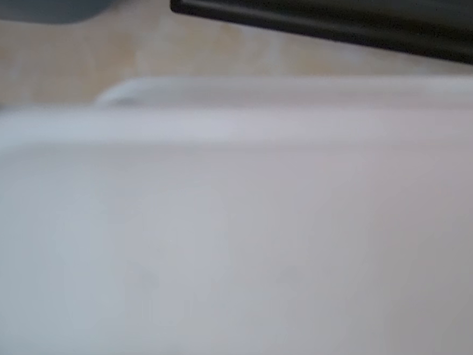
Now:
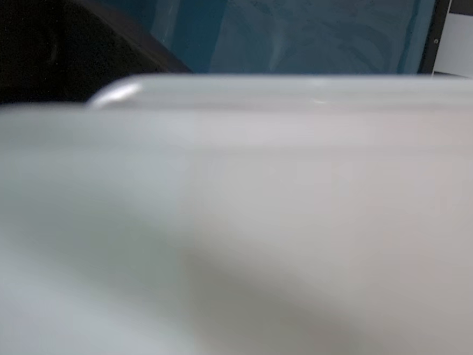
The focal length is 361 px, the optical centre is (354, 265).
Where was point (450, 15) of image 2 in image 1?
out of view
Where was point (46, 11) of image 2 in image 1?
out of view
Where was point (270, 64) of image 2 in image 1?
out of view
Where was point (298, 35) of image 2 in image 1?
out of view
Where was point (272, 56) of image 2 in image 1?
out of view
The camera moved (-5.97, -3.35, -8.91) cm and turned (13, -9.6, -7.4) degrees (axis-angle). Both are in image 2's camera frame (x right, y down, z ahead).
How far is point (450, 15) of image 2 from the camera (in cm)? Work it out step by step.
Match in image 1: out of view, so can't triangulate
Estimated depth: about 23.2 cm
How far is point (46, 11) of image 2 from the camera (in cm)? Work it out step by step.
Match in image 1: out of view, so can't triangulate
Estimated depth: about 7.2 cm
